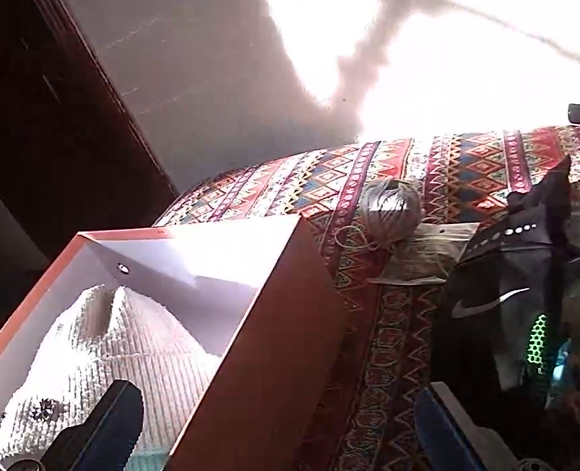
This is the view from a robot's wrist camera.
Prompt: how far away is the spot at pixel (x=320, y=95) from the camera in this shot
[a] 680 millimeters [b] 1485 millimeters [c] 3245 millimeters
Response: a

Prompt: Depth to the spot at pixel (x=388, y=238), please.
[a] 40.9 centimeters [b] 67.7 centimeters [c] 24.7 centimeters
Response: a

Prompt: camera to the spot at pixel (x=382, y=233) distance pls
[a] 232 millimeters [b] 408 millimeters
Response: b

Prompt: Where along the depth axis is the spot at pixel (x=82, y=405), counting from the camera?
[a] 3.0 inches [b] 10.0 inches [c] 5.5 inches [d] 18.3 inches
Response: b

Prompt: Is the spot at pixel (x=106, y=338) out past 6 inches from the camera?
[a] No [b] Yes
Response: b

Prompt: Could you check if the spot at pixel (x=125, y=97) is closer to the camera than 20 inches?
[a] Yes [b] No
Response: b

